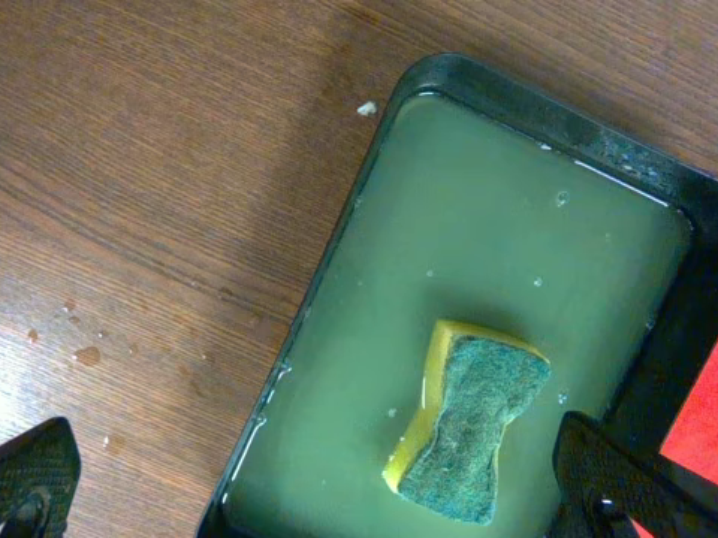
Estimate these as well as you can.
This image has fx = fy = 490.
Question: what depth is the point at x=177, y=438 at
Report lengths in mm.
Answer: Approximately 258 millimetres.

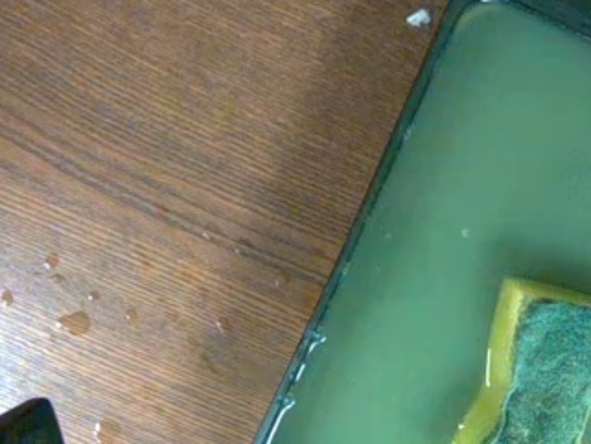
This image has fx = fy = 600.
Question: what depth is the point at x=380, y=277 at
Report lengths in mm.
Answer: Approximately 256 millimetres.

